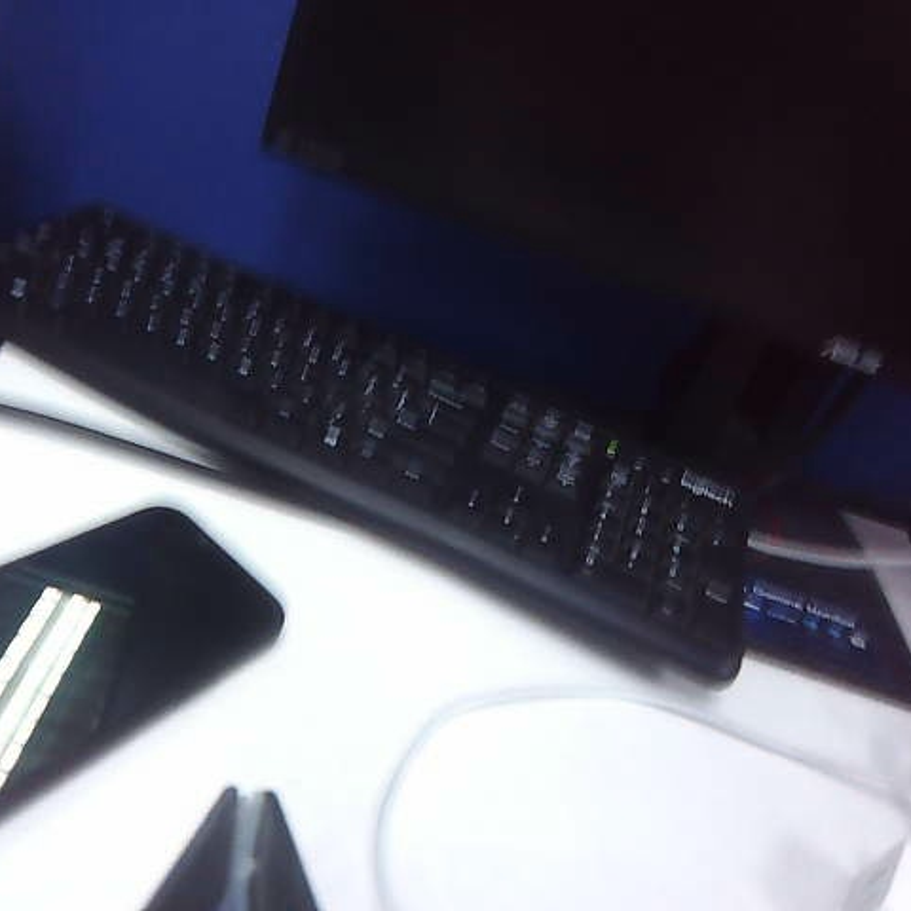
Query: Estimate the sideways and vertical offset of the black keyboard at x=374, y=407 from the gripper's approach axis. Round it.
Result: It's 3 centimetres right and 12 centimetres down in the gripper's frame.
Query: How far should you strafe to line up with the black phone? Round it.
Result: Roughly 10 centimetres left.
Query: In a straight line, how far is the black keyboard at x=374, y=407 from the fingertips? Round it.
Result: 37 centimetres.
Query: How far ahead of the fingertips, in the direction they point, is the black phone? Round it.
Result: Roughly 15 centimetres.
